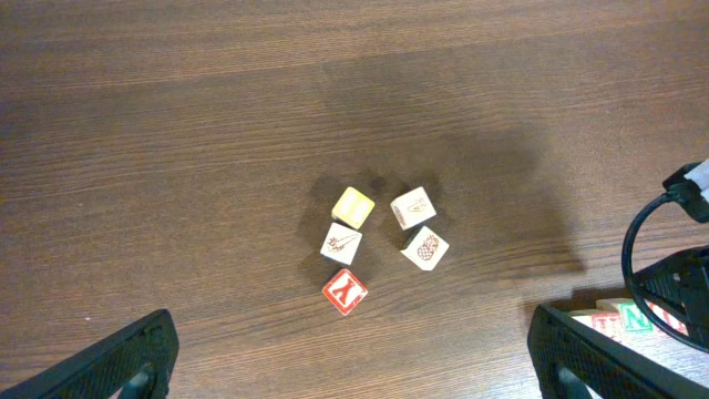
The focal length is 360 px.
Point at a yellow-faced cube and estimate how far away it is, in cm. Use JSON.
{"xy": [352, 208], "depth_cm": 33.7}
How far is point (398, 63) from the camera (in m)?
0.41
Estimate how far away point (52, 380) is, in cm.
6.0
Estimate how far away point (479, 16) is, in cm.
43.0
